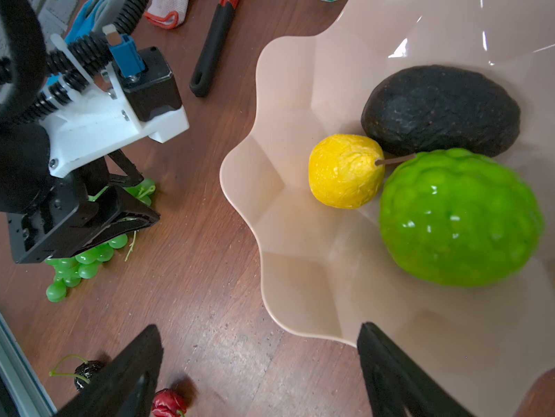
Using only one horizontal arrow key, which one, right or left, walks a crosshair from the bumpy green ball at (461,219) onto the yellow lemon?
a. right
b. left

b. left

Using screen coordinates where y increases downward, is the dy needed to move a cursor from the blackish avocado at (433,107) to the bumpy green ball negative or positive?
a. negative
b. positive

b. positive

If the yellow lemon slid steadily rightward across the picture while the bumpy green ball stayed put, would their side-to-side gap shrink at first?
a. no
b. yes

b. yes

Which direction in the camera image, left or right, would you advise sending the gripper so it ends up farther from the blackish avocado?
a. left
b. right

a. left

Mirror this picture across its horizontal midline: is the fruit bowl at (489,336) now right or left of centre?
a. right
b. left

a. right

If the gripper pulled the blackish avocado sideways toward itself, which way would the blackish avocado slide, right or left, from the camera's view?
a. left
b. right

a. left

